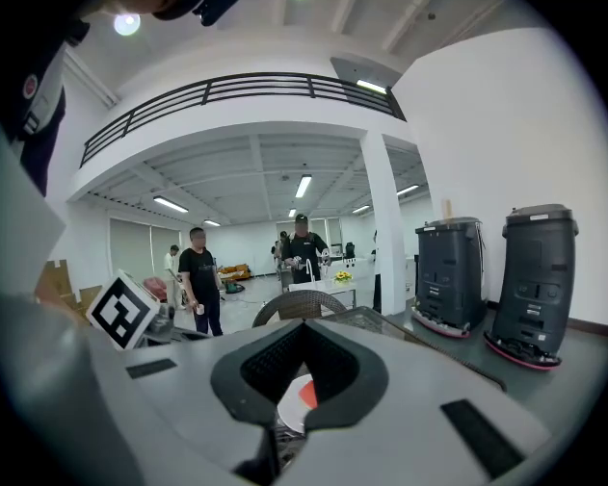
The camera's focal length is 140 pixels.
Question: I'd like to know the distance between the surface at 274,196 and the surface at 198,326. Use m.
Answer: 3.66 meters

Question: For the surface at 267,179 and the surface at 267,196, which is farther from the camera?
Answer: the surface at 267,196

Question: quick check: the surface at 185,325 or the surface at 396,169 closer to cam?
Answer: the surface at 185,325

Question: Figure out whether the surface at 274,196 or the surface at 253,268 is nearer the camera.
Answer: the surface at 274,196

Question: The surface at 185,325 to the surface at 267,179, how far (m)?
Answer: 3.41 meters

Question: Estimate the camera's range to the surface at 198,326. Use m.
Answer: 1.31 meters

Question: Measure the surface at 253,268 to the surface at 267,196, straight line. Use m.
Answer: 2.50 meters

